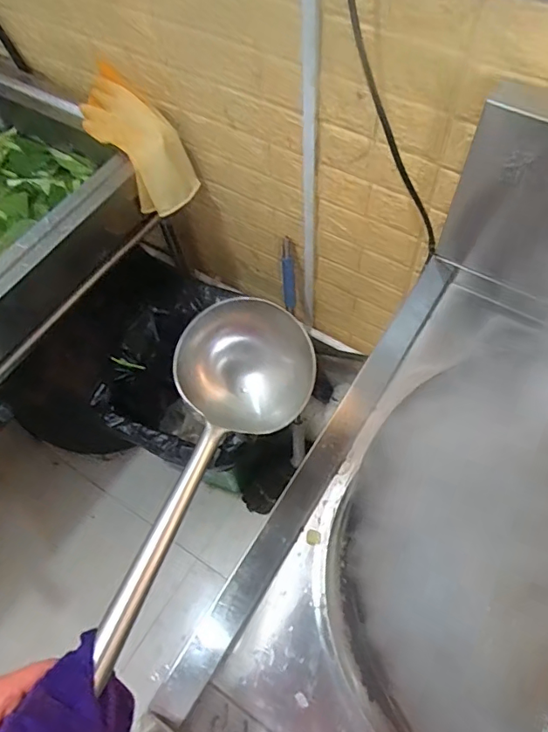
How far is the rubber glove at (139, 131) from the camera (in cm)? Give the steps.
Endpoints: (99, 64), (193, 198)
Real span ≈ 30.4 cm
Apparent span = sqrt((193 - 99)^2 + (198 - 64)^2) = 164 px
Focal length ≈ 510 px
Depth = focal length * real span / apparent span = 510 * 30.4 / 164 = 94.5 cm
